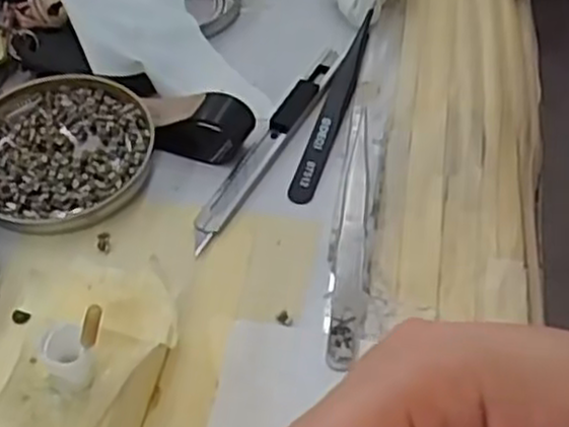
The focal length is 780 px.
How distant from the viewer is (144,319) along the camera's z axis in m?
0.233

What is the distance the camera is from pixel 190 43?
37.6 centimetres

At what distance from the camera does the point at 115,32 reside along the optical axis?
355 millimetres

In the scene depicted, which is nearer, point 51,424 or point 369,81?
point 51,424

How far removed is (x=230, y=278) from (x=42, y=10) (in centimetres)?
16.6

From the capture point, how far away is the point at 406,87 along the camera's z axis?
36.2 centimetres

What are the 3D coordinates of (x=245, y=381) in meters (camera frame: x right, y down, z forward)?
(-0.013, 0.055, 0.258)

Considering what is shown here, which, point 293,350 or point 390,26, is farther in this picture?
point 390,26

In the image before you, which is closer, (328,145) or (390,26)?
(328,145)

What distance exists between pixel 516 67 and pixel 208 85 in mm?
149

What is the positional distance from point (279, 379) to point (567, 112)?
1.204 meters

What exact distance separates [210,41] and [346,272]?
15.7 cm

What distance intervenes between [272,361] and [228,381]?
0.65 inches

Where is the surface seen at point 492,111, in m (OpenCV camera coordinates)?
(0.093, -0.046, 0.351)

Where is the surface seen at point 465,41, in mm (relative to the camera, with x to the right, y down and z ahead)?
(88, -84, 382)

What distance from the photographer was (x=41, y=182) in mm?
309

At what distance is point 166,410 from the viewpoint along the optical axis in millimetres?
251

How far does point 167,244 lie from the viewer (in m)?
0.297

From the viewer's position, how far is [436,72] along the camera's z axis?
0.368 meters

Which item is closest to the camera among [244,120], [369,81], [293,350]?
[293,350]

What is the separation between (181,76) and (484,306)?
173mm

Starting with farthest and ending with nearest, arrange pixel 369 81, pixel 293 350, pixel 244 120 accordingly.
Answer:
pixel 369 81, pixel 244 120, pixel 293 350

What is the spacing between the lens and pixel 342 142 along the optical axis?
0.340m
